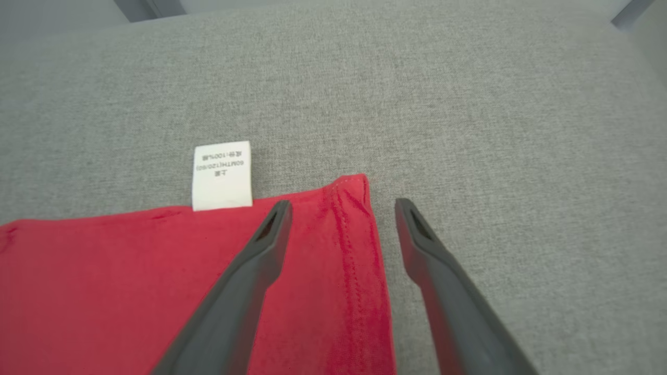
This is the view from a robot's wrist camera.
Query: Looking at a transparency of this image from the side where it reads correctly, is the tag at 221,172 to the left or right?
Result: left
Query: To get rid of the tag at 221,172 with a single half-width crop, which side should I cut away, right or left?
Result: left
